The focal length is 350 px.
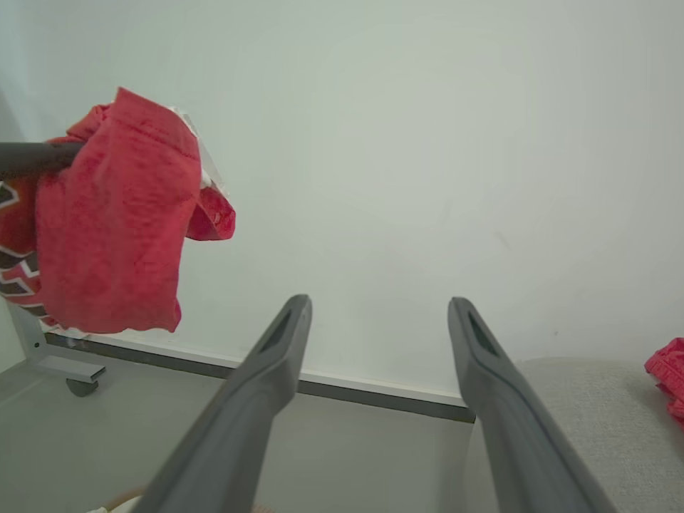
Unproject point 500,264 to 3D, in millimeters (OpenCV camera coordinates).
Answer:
(297, 14, 629)

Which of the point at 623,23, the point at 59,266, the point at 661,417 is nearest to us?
the point at 59,266

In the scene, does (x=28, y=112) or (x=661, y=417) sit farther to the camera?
(x=28, y=112)

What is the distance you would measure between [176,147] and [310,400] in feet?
2.43

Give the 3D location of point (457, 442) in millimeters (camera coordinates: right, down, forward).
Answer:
(245, 399, 693)

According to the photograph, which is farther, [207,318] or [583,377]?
[207,318]

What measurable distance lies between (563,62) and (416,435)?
0.74 meters

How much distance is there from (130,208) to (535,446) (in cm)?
22.9

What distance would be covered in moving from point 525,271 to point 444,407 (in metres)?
0.36

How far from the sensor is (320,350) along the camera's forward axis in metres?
0.81

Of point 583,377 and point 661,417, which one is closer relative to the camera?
point 661,417

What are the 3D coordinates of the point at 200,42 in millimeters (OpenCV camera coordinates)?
(-254, -387, 681)

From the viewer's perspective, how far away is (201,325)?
2.923 ft

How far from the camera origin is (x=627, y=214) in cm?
53.8

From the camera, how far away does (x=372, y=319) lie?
74.4 cm

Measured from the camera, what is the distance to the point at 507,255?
2.034ft

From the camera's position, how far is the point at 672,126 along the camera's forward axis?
0.49m

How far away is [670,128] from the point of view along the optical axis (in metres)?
0.49

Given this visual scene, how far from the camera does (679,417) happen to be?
0.898ft

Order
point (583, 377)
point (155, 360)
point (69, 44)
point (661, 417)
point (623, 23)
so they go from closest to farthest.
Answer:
1. point (661, 417)
2. point (583, 377)
3. point (623, 23)
4. point (69, 44)
5. point (155, 360)

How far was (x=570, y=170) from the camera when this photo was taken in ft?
1.80

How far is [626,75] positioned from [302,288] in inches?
26.92

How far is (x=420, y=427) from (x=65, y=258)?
2.377ft
